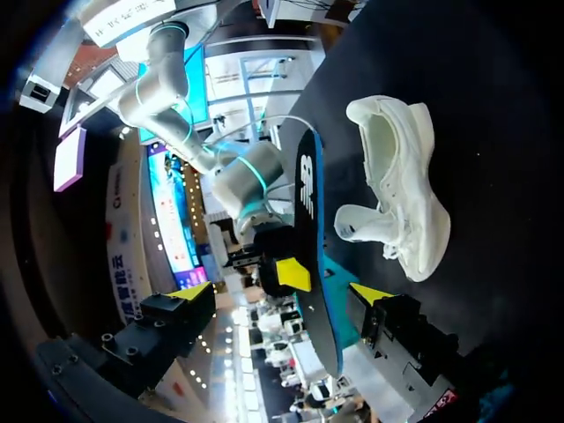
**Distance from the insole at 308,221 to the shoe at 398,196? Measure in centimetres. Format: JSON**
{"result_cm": 13}

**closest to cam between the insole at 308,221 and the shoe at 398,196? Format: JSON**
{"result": "insole"}

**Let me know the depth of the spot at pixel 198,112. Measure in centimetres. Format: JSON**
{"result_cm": 127}

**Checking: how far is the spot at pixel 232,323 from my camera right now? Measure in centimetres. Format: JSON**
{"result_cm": 658}

